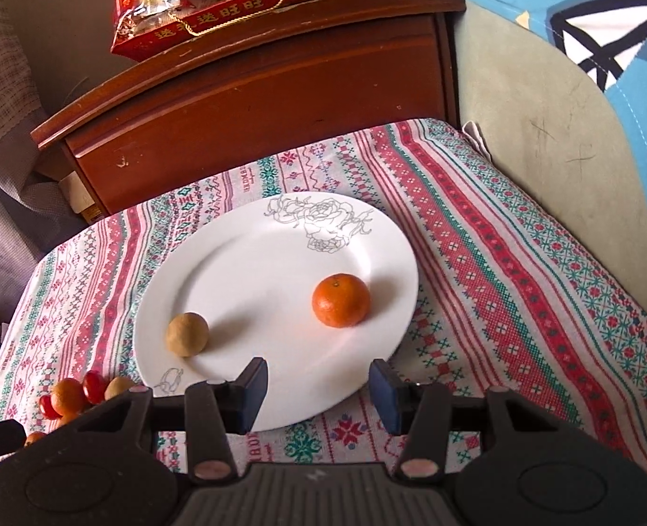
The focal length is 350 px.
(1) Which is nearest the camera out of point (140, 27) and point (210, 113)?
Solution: point (210, 113)
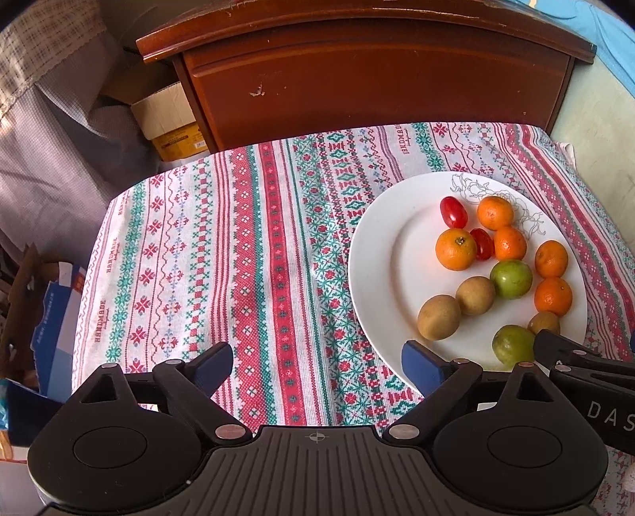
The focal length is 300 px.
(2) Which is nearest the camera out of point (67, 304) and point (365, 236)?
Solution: point (365, 236)
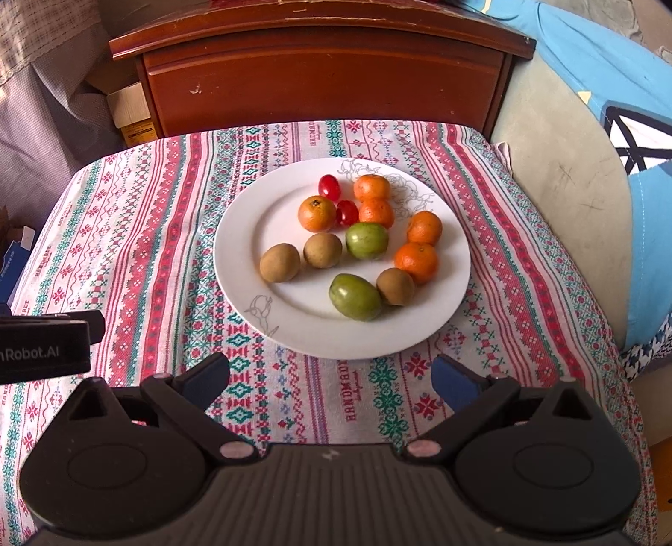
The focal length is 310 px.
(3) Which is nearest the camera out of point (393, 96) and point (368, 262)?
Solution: point (368, 262)
